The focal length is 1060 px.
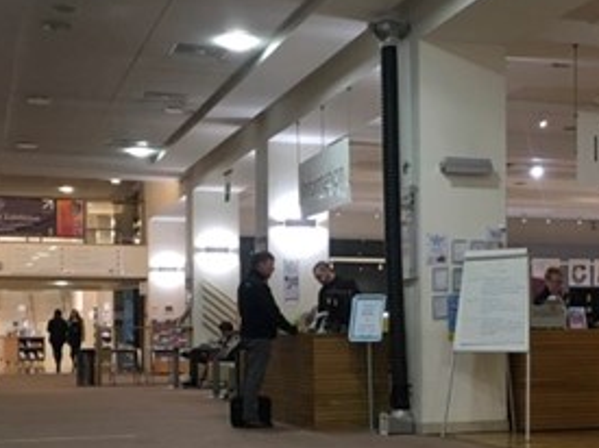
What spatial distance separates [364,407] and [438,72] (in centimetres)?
283

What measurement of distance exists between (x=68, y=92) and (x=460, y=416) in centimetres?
614

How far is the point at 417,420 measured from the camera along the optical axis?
8.17 m

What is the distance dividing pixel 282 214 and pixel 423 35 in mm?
4814

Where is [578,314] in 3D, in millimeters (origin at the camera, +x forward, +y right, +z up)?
(9109, 2447, -786)

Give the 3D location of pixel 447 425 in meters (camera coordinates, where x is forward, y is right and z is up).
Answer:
(8.12, 1.15, -1.57)

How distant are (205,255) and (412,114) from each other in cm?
853

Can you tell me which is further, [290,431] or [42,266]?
[42,266]

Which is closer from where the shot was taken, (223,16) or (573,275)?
(223,16)

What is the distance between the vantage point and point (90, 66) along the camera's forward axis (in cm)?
1086

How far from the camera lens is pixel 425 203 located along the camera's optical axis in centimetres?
831

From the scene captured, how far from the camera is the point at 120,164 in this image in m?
16.8

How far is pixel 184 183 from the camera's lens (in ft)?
59.1

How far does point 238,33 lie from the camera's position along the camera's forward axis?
9.80 meters

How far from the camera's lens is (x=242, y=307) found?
8.91 meters

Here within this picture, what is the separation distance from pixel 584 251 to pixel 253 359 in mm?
18239

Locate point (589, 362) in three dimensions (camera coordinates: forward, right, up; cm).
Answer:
(840, 236, -112)

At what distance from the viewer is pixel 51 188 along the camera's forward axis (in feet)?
82.8

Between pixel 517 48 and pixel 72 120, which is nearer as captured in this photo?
pixel 517 48

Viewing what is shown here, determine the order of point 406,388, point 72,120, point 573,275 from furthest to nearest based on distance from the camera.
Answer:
1. point 573,275
2. point 72,120
3. point 406,388

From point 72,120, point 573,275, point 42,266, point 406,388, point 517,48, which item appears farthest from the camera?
point 42,266

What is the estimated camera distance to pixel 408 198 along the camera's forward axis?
839cm

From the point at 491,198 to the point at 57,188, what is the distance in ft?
59.6
